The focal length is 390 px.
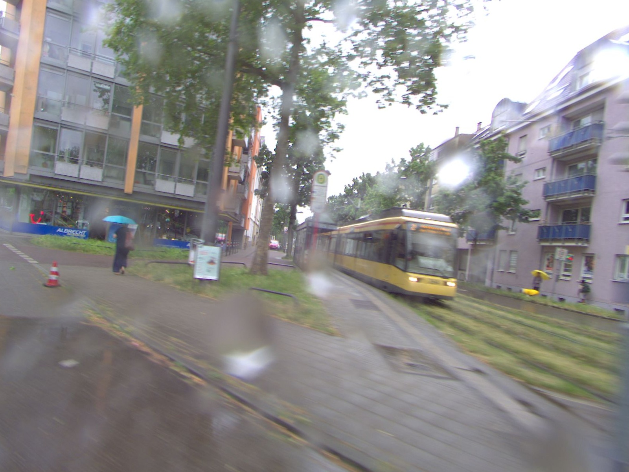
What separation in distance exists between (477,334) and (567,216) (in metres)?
21.4

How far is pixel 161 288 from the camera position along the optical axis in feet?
31.6

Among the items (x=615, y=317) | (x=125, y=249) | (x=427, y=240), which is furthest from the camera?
(x=615, y=317)

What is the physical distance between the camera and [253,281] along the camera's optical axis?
1182cm

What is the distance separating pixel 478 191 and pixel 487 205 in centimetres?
339

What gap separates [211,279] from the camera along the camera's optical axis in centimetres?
1020

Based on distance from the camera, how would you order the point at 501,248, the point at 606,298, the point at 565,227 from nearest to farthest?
the point at 606,298 < the point at 565,227 < the point at 501,248

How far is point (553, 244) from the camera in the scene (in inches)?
969

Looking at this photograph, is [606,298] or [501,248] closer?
[606,298]

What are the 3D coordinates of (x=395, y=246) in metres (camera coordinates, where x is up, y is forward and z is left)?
(-0.38, 14.41, -2.95)

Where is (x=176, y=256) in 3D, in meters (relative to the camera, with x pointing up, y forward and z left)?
(-1.03, 19.48, 7.11)

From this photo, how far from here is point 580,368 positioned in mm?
6971

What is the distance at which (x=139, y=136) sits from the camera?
21790mm

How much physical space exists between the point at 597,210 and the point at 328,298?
63.0 ft

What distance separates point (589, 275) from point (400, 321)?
1892 centimetres

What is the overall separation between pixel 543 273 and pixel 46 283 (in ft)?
80.7

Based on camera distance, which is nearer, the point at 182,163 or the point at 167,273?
the point at 167,273

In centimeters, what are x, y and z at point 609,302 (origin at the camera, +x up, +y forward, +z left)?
(-331, 2083, -1516)

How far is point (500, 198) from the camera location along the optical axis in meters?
25.1

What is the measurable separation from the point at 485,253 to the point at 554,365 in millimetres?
35307

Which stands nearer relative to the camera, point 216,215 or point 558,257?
point 216,215

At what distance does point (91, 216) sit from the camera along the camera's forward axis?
21657 mm

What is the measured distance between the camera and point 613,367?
7394 millimetres
